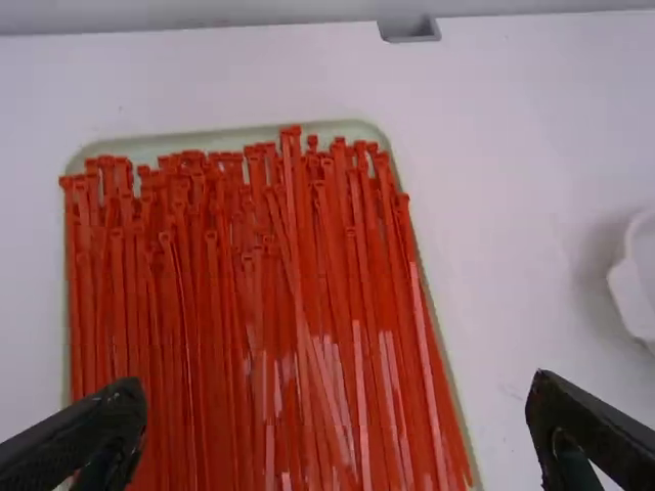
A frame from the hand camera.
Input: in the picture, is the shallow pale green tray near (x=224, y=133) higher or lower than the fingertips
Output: higher
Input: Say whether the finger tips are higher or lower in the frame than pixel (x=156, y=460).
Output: higher
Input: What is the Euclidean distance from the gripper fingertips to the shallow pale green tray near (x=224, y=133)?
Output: around 11.5 inches
